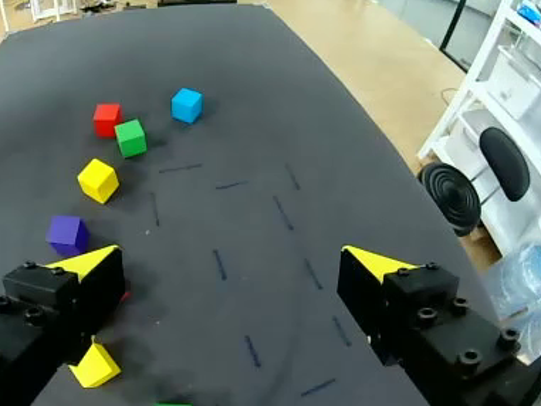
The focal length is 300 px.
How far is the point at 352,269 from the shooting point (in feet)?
0.34

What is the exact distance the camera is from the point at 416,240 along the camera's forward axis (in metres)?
0.34

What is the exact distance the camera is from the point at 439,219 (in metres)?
0.37

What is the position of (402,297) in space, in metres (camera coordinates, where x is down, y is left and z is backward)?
(0.027, -0.036, -0.073)

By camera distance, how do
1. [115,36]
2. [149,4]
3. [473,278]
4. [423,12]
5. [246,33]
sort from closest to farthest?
[473,278] < [115,36] < [246,33] < [149,4] < [423,12]

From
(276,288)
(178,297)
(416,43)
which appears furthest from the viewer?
(416,43)

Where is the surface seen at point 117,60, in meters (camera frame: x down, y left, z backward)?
(-0.238, 0.263, -0.423)

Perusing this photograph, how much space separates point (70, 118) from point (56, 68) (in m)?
0.15

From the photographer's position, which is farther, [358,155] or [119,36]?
[119,36]

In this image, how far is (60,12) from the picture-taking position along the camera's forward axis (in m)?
1.87

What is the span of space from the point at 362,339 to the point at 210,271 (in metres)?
0.16

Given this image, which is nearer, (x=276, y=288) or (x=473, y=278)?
(x=276, y=288)

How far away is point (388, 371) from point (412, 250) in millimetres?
146

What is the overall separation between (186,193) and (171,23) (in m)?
0.43

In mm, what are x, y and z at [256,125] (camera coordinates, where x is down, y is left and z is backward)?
(-104, 19, -395)

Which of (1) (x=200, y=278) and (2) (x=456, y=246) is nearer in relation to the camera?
(1) (x=200, y=278)

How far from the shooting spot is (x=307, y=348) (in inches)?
9.95

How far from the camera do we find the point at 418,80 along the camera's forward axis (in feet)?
7.02

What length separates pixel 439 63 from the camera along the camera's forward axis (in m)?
2.50

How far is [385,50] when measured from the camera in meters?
2.33

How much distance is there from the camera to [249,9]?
624 millimetres

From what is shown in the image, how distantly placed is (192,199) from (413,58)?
9.328ft

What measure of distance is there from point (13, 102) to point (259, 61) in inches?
17.12
